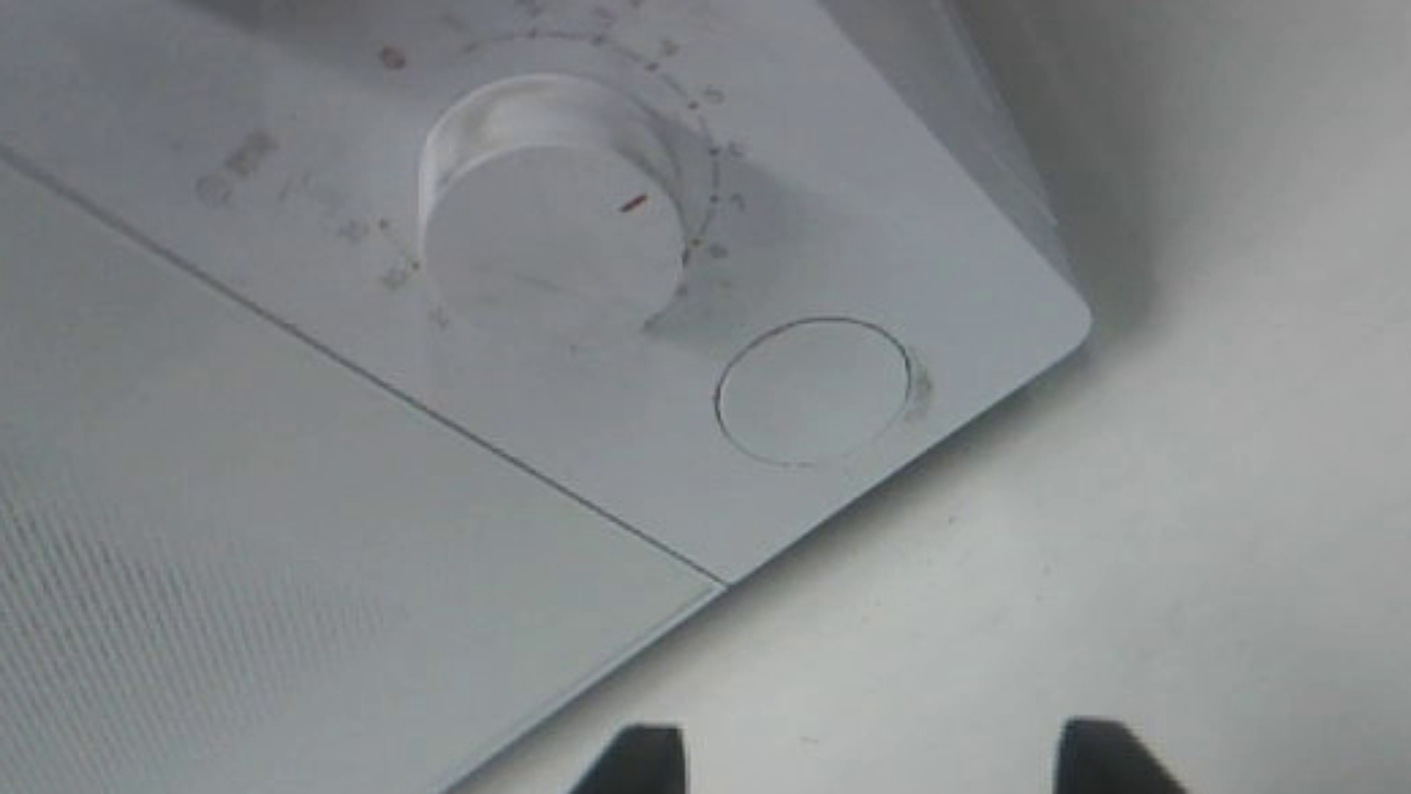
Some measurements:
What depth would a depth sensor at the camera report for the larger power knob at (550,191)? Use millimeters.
183 mm
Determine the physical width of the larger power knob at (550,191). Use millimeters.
34 mm
